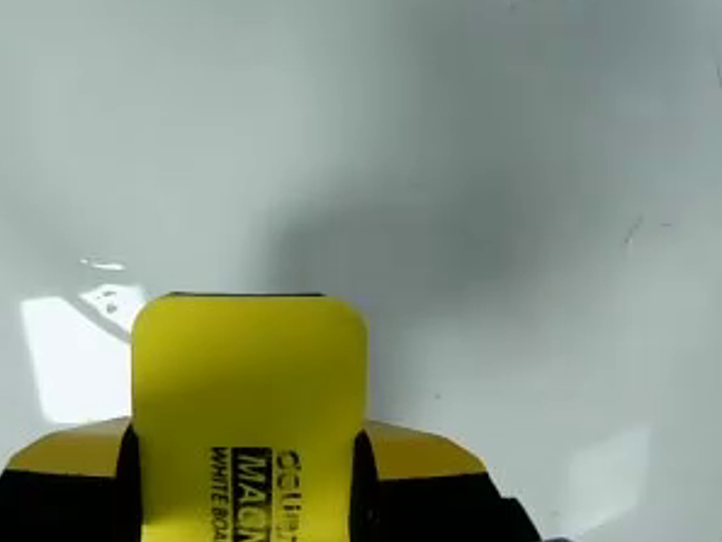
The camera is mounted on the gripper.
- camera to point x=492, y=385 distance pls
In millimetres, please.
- approximately 221 millimetres
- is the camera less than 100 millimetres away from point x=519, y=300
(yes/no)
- no
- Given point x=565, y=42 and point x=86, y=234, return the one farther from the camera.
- point x=565, y=42
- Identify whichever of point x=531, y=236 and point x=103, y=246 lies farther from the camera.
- point x=531, y=236
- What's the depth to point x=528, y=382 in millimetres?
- approximately 224 millimetres
